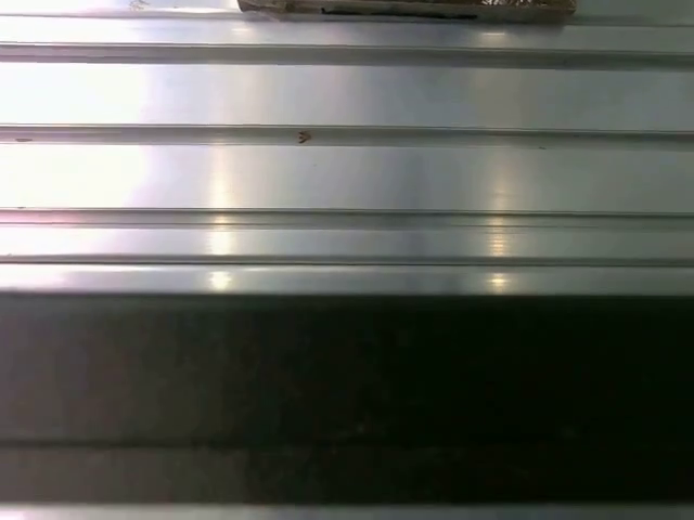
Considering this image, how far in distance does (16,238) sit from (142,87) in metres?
0.091

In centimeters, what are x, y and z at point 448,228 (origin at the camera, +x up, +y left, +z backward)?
(1.7, -4.8, -19.8)

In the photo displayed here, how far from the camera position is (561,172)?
0.200m

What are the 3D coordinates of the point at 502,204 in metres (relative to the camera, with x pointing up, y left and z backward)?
(0.028, -0.073, -0.199)

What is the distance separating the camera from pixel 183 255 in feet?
0.640

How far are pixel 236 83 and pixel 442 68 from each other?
0.099m

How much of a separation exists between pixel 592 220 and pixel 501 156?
52 mm

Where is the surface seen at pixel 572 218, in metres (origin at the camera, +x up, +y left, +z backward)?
(0.022, -0.106, -0.199)

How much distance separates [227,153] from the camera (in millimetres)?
202

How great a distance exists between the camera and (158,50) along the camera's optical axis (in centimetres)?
20.6

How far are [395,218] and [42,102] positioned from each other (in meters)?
0.177

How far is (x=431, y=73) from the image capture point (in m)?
0.204

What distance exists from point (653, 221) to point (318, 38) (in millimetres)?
180

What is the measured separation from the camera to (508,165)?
0.201 metres

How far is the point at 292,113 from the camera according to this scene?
20.3cm

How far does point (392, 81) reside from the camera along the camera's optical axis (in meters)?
0.204

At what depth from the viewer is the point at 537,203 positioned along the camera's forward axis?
0.199 m

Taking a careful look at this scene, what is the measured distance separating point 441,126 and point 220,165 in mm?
106
